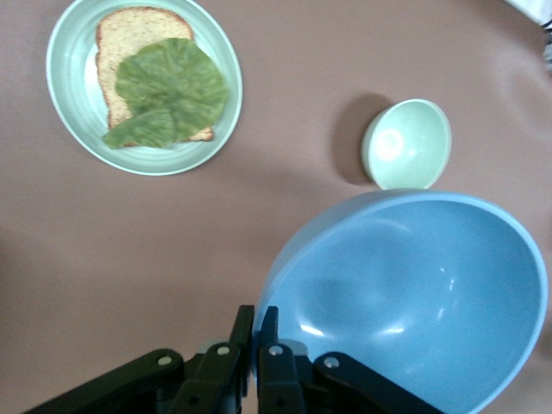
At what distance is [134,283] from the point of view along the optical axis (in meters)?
0.443

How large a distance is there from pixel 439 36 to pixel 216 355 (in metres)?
0.555

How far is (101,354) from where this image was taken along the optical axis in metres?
0.454

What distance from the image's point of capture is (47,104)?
1.181ft

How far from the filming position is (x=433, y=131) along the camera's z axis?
19.28 inches

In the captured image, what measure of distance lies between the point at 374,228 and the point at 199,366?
0.113m

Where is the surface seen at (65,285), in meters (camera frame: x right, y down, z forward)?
(-0.267, 0.093, 0.415)

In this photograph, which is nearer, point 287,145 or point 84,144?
point 84,144

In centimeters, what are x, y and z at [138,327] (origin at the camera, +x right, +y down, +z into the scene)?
(-19.5, 16.2, 46.1)

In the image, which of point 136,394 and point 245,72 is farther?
point 245,72

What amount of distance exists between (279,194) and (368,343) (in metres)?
0.299

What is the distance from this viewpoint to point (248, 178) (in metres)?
0.456

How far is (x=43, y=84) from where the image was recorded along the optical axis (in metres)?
0.354

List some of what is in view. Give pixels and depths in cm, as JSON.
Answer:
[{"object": "green plate", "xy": [61, 103], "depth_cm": 34.5}, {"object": "paler mint bowl", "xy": [408, 143], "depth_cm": 51.0}, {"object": "sky-blue bowl", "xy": [413, 293], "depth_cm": 19.6}]

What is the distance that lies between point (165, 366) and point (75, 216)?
36.1 cm

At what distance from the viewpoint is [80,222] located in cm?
40.2

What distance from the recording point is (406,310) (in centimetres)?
19.9
